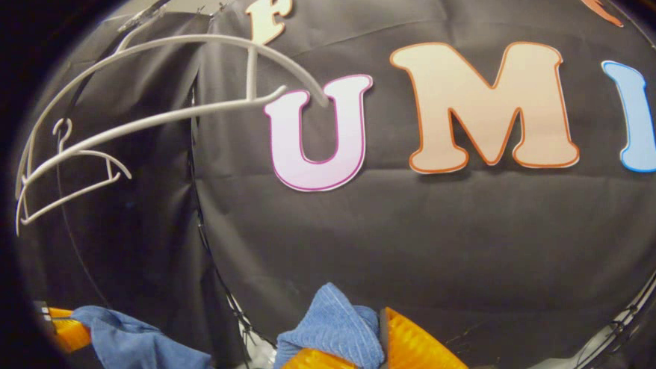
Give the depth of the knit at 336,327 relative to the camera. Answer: Roughly 95 millimeters from the viewpoint.
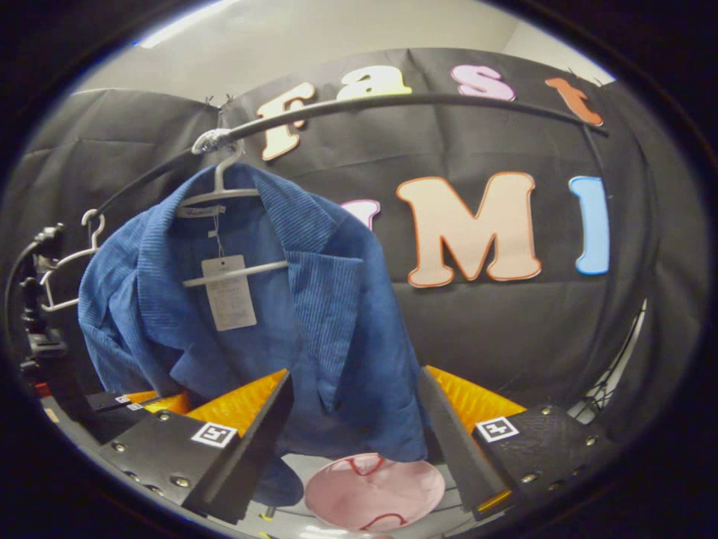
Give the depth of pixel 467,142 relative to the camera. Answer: Roughly 509 millimeters from the viewpoint.
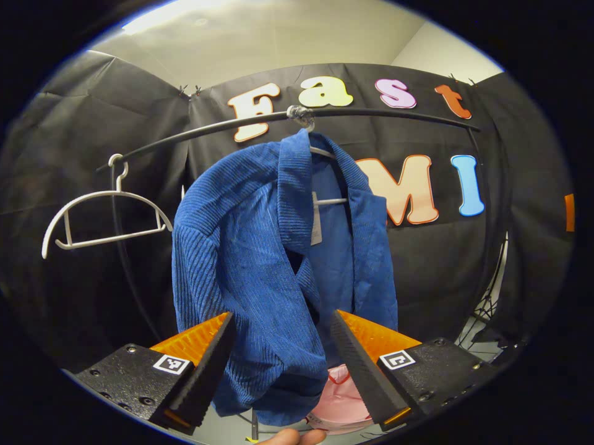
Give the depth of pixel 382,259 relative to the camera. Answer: Roughly 292 millimeters from the viewpoint.
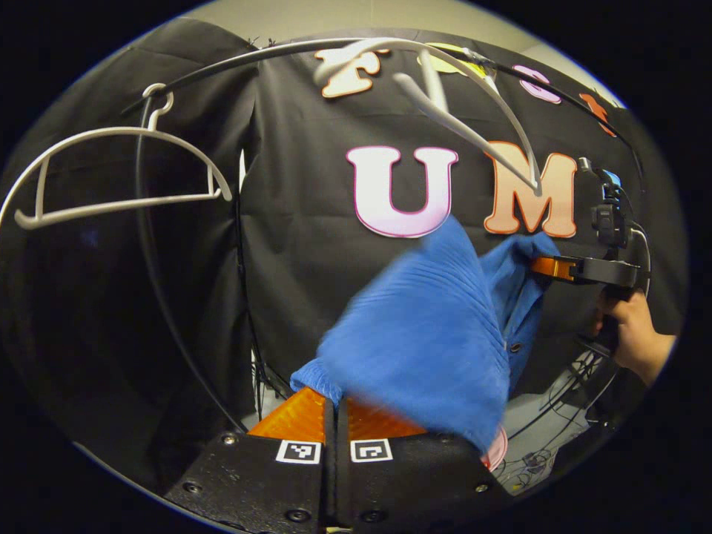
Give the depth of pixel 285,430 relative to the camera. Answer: Roughly 73 millimeters from the viewpoint.
